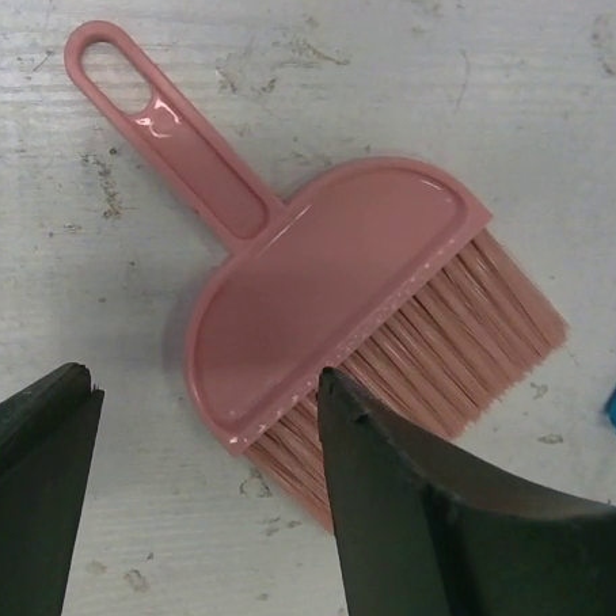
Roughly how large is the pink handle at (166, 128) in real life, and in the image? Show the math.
Physical size: about 8.3 cm
Edge pixels: (74, 30), (261, 231)
Size in pixels = sqrt((261 - 74)^2 + (231 - 30)^2) = 275 px
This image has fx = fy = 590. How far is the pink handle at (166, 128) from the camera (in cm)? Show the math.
Depth = focal length * physical size / size in pixels = 590 * 8.3 / 275 = 17.8 cm
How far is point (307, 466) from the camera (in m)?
0.216
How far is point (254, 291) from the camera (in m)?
0.199
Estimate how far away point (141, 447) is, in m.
0.212
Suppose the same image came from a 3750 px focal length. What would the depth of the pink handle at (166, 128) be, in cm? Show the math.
Depth = focal length * physical size / size in pixels = 3750 * 8.3 / 275 = 113.2 cm
